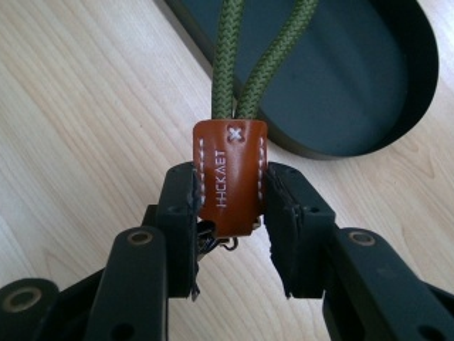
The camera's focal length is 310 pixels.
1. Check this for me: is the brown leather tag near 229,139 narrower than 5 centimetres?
yes
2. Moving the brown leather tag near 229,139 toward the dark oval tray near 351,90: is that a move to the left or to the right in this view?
right
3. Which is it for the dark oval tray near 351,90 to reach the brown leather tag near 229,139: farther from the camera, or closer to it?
closer
